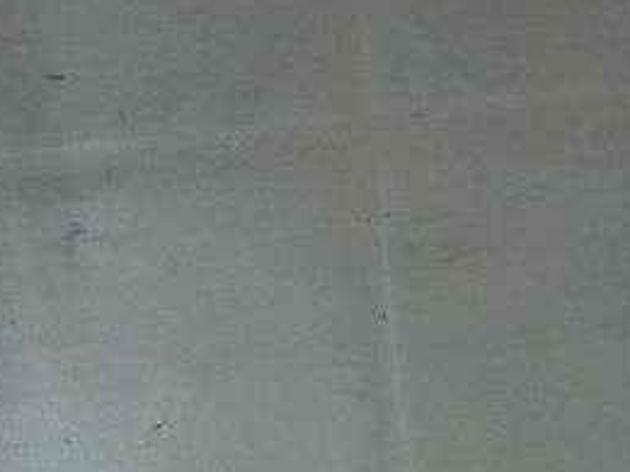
Looking through the camera, the spot at pixel (514, 373) is about 44.5 cm away.
The camera is separated from the spot at pixel (37, 371) by 44.6 cm.
The spot at pixel (221, 49) is at a depth of 44.1 cm.
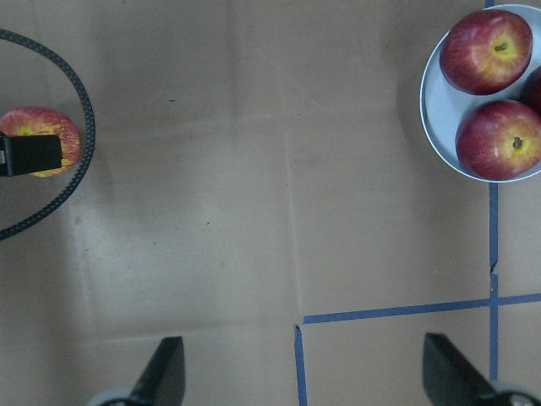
Looking through the camera, the spot at pixel (121, 115) is about 43.0 cm away.
The camera is separated from the spot at pixel (154, 277) by 45.9 cm.
The spot at pixel (174, 44) is at a depth of 41.9 cm.
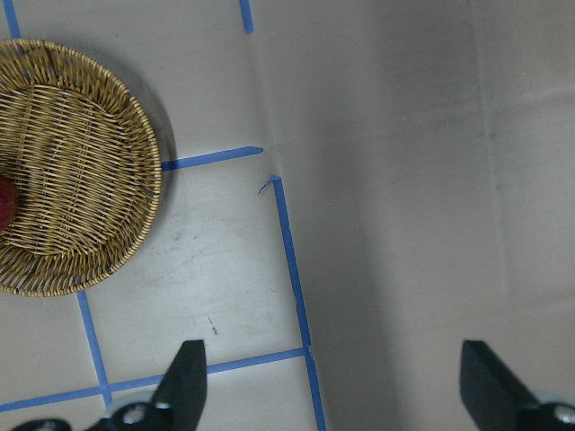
Looking through the camera, the spot at pixel (160, 81) is about 43.3 cm away.
The camera is separated from the spot at pixel (540, 321) by 50.2 cm.
The spot at pixel (130, 347) is at a depth of 47.6 cm.
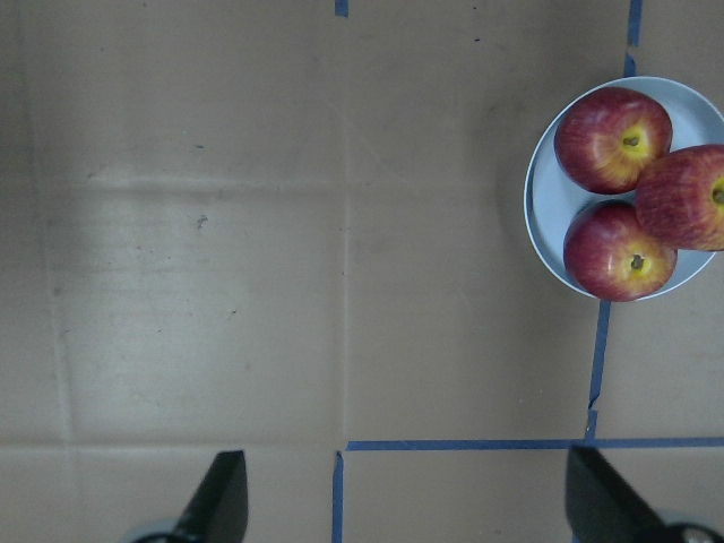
Looking through the camera, the spot at pixel (206, 137) is about 42.4 cm away.
The camera is separated from the spot at pixel (648, 318) by 47.6 cm.
The spot at pixel (540, 329) is at a depth of 47.4 cm.
